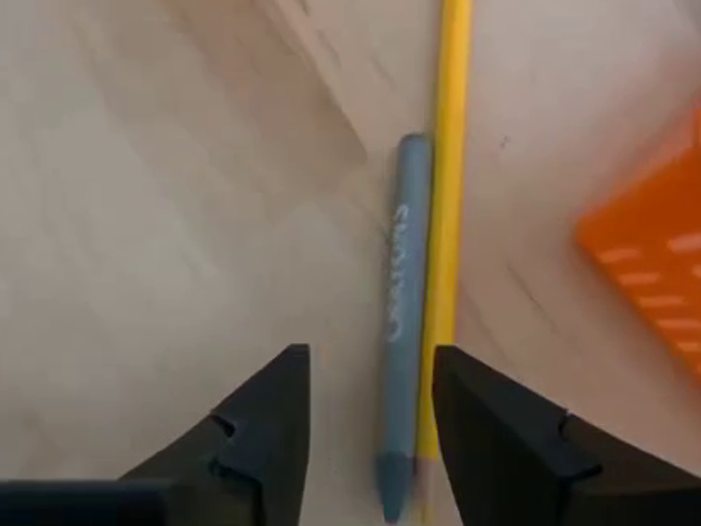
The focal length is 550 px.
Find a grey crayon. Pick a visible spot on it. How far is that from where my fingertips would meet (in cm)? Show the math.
Where the fingertips would meet: pixel (380, 367), depth ~ 10.9 cm
Grey crayon: pixel (394, 461), depth ~ 11.7 cm
Forward = object depth - fingertip depth = 11.7 - 10.9 = 0.8 cm
Right of the fingertips ~ 0.4 cm
Down from the fingertips ~ 2.2 cm
Straight-line distance = sqrt(forward**2 + right**2 + down**2) = sqrt(0.8**2 + 0.4**2 + 2.2**2) = 2.4 cm
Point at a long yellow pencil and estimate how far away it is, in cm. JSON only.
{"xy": [443, 247], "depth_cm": 12.9}
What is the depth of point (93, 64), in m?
0.128
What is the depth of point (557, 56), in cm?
15.1
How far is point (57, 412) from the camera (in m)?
0.113
